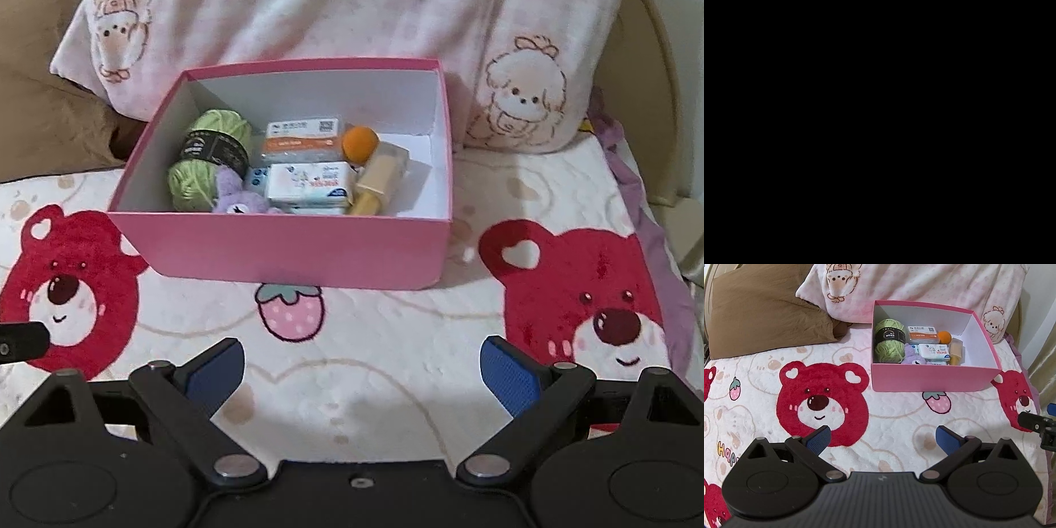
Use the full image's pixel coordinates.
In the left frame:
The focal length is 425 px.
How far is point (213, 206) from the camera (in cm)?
39.2
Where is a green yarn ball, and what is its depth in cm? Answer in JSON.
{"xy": [210, 158], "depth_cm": 38.7}
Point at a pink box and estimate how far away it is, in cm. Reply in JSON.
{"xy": [287, 252], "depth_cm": 33.6}
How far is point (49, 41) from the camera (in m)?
0.402
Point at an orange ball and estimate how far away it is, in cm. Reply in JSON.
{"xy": [360, 142], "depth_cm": 43.4}
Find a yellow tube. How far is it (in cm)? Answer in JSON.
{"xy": [379, 182], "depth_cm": 40.5}
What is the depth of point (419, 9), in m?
0.381
